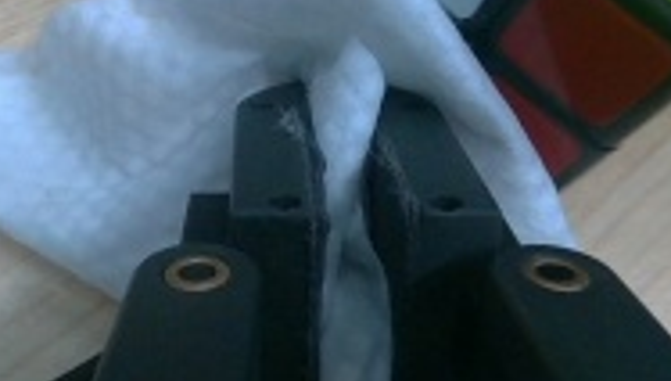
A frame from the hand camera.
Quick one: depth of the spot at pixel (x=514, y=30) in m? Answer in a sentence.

I'd say 0.086 m.

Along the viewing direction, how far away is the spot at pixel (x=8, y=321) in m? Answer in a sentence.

I'd estimate 0.099 m.

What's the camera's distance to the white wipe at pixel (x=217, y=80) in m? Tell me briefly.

Estimated at 0.097 m.

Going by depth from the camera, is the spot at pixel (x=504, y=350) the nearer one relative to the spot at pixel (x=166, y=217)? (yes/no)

yes

